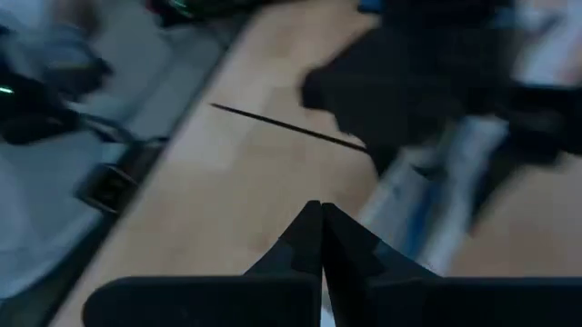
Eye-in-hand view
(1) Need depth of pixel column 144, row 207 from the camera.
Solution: 37.3 centimeters
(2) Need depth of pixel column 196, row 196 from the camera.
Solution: 35.3 centimeters
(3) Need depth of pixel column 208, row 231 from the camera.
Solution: 31.3 centimeters
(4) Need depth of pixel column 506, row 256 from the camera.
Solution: 20.2 centimeters
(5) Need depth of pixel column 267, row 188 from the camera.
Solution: 32.0 centimeters
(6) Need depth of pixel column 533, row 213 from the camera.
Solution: 21.1 centimeters
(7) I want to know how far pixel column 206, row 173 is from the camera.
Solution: 37.3 centimeters
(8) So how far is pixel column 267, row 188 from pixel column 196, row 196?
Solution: 9.5 centimeters
